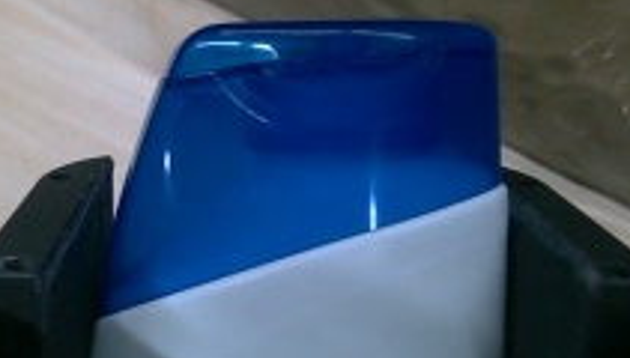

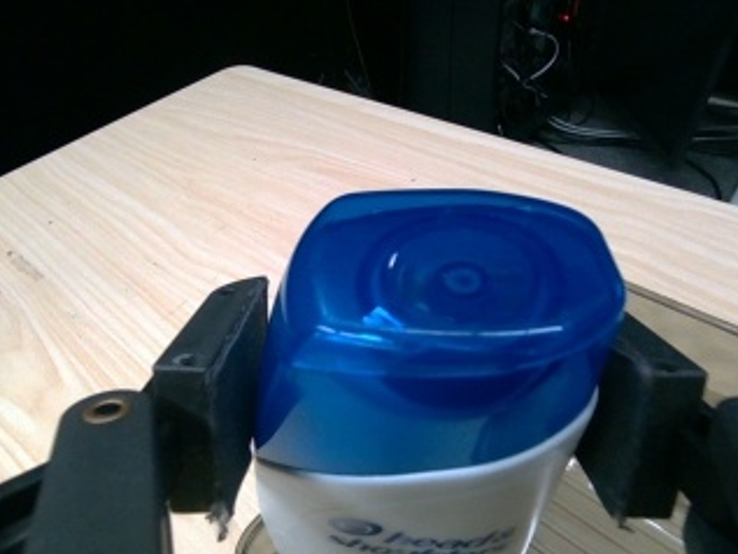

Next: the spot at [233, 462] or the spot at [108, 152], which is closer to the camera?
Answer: The spot at [233, 462].
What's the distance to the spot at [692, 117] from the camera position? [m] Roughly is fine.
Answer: 1.18 m.
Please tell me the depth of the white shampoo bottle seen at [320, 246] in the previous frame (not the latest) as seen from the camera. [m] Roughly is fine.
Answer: 0.08 m.
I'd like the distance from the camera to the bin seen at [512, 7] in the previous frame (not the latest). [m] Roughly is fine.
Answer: 0.15 m.
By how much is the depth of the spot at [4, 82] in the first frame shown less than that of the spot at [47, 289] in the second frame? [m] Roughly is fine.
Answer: 0.12 m.
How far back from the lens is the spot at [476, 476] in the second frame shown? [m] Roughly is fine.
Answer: 0.07 m.
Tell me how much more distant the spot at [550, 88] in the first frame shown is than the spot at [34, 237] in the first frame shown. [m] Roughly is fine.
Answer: 0.10 m.
